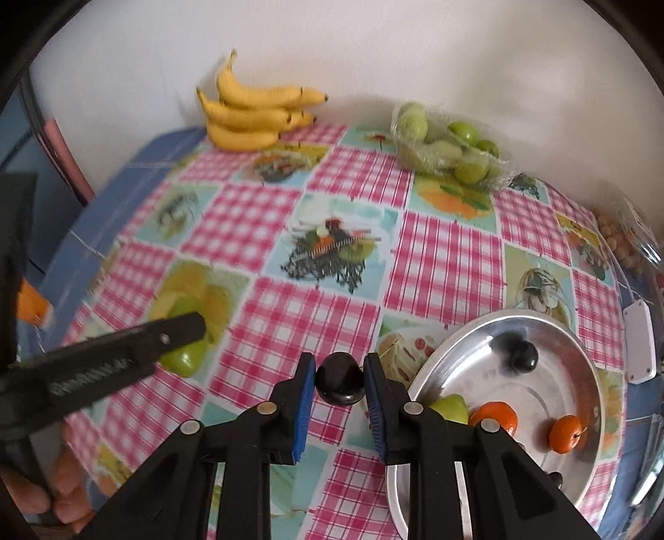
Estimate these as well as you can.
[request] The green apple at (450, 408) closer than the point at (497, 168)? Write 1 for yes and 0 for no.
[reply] 1
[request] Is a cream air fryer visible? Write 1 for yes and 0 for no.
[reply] 0
